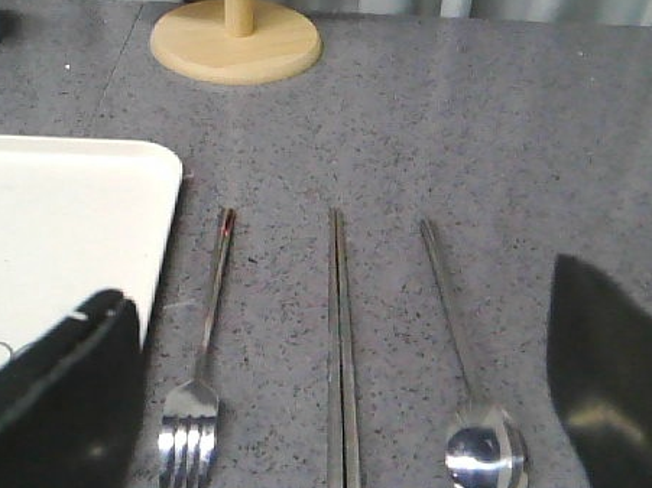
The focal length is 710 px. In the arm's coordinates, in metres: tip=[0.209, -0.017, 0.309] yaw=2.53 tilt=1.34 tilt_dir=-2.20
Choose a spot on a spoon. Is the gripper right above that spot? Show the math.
Spoon: pixel (489, 461)
Spot straight below the gripper: below the image
Offset right in the image ≈ 0.069 m
Offset up in the image ≈ 0.103 m
Image right, in the arm's axes = (cos(yaw), sin(yaw)) = (cos(2.53), sin(2.53)) = (-0.819, 0.574)
Image up, in the arm's axes = (-sin(yaw), cos(yaw)) = (-0.574, -0.819)
Move = offset right × image right + offset up × image up = 0.069 × (-0.819, 0.574) + 0.103 × (-0.574, -0.819) = (-0.116, -0.045) m
Goal = tip + move = (0.209, -0.017) + (-0.116, -0.045) = (0.093, -0.062) m
Length of the move = √((-0.116)² + (-0.045)²) = 0.124 m
Lined up (within 0.02 m)? 0.124 ≥ 0.02, so no
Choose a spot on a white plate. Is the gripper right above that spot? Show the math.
White plate: pixel (3, 228)
Spot straight below the gripper: below the image
Offset right in the image ≈ -0.191 m
Offset up in the image ≈ 0.238 m
Image right, in the arm's axes = (cos(yaw), sin(yaw)) = (cos(2.53), sin(2.53)) = (-0.819, 0.574)
Image up, in the arm's axes = (-sin(yaw), cos(yaw)) = (-0.574, -0.819)
Move = offset right × image right + offset up × image up = -0.191 × (-0.819, 0.574) + 0.238 × (-0.574, -0.819) = (0.020, -0.305) m
Goal = tip + move = (0.209, -0.017) + (0.020, -0.305) = (0.229, -0.322) m
Length of the move = √(0.020² + (-0.305)²) = 0.306 m
Lined up (within 0.02 m)? 0.306 ≥ 0.02, so no
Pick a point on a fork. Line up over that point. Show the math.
Fork: pixel (187, 445)
Spot straight below the gripper: below the image
Offset right in the image ≈ -0.063 m
Offset up in the image ≈ 0.105 m
Image right, in the arm's axes = (cos(yaw), sin(yaw)) = (cos(2.53), sin(2.53)) = (-0.819, 0.574)
Image up, in the arm's axes = (-sin(yaw), cos(yaw)) = (-0.574, -0.819)
Move = offset right × image right + offset up × image up = -0.063 × (-0.819, 0.574) + 0.105 × (-0.574, -0.819) = (-0.009, -0.122) m
Goal = tip + move = (0.209, -0.017) + (-0.009, -0.122) = (0.200, -0.139) m
Length of the move = √((-0.009)² + (-0.122)²) = 0.122 m
Lined up before the move (within 0.02 m)? 0.122 ≥ 0.02, so no
